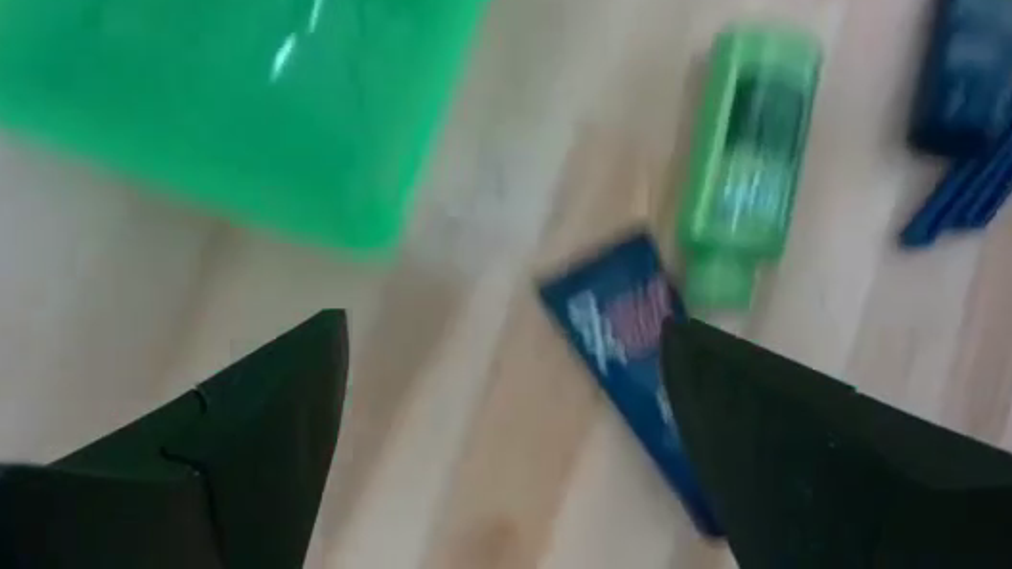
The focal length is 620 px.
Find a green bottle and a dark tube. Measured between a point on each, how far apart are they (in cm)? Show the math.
Green bottle: at (752, 148), depth ≈ 20.4 cm
Dark tube: at (627, 340), depth ≈ 20.8 cm
Gap across the image ≈ 7.5 cm
Depth gap = 20.8 − 20.4 = 0.4 cm
Straight-line distance = √(gap across the image² + depth gap²) = √(7.5² + 0.4²) = 7.5 cm
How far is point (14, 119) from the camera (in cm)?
18.8
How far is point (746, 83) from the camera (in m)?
0.205
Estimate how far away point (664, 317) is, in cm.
21.1
